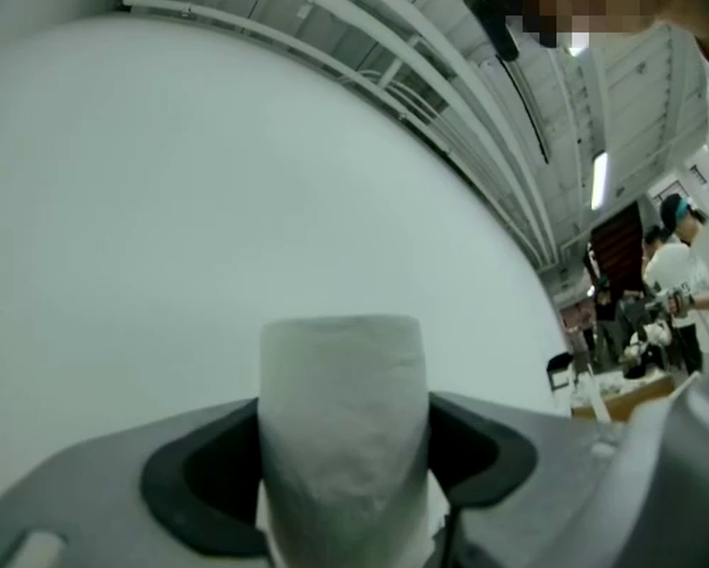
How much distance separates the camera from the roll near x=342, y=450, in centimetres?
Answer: It's about 7.5 centimetres away.
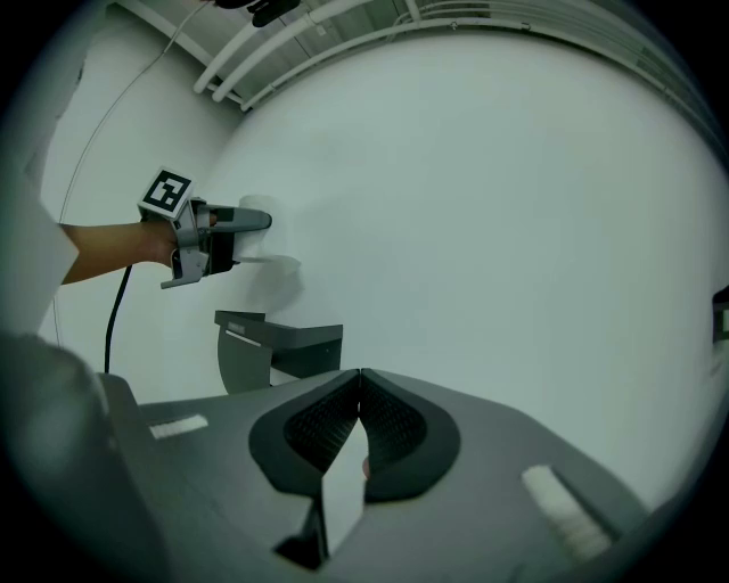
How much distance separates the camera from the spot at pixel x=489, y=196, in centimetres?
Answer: It's about 21.4 centimetres away.
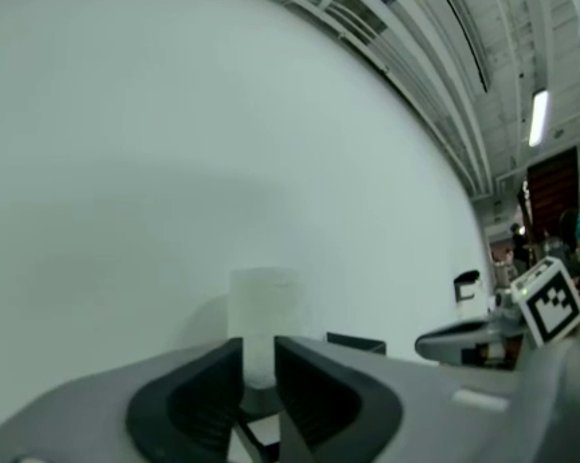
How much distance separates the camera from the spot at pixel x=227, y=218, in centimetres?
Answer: It's about 26.0 centimetres away.
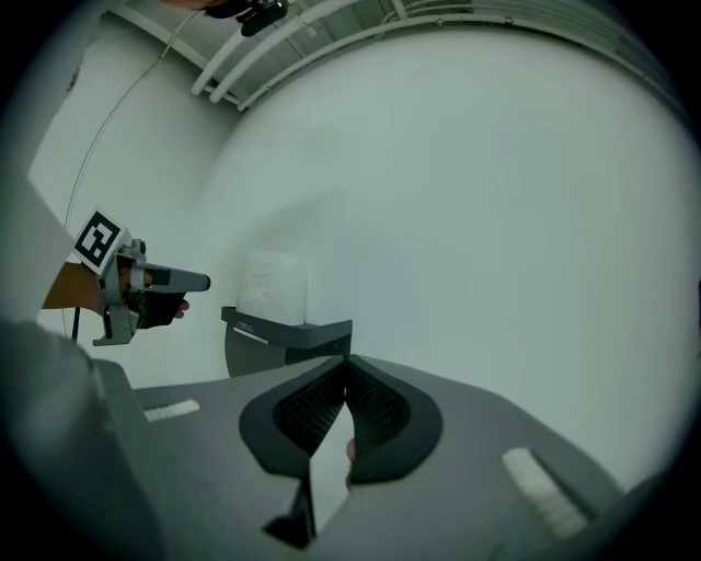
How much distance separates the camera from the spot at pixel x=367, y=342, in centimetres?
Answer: It's about 24.3 centimetres away.
